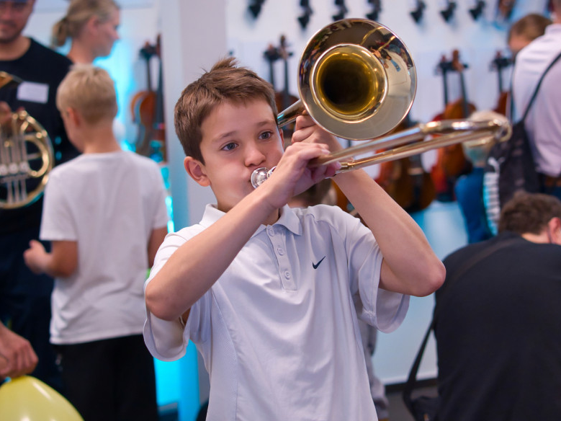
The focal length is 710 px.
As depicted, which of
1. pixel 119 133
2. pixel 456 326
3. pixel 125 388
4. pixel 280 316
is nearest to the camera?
pixel 280 316

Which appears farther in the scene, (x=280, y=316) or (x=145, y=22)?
(x=145, y=22)

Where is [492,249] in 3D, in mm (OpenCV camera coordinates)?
(649, 118, 2165)

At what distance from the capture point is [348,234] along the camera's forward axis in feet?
5.01

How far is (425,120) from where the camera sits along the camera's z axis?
510 cm

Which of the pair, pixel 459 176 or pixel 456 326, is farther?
pixel 459 176

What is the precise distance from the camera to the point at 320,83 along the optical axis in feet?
4.61

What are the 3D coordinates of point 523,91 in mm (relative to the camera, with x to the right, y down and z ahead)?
(1081, -529, 3132)

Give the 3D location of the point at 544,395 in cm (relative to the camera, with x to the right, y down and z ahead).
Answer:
(71, 50, 189)

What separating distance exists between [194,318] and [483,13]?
443cm

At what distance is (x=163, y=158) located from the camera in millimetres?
4259

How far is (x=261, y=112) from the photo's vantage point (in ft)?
4.75

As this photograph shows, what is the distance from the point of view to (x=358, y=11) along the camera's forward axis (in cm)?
500

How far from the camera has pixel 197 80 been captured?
1.55 m

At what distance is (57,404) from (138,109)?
262 centimetres

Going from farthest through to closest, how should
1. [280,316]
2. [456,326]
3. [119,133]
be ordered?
[119,133] > [456,326] > [280,316]

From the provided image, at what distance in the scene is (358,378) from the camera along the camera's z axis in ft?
4.71

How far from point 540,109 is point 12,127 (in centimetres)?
244

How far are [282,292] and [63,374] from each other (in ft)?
5.64

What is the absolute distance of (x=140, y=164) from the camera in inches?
113

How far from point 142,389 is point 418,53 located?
3311 mm

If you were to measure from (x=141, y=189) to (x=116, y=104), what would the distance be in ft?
1.22

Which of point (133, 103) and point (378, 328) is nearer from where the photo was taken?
point (378, 328)
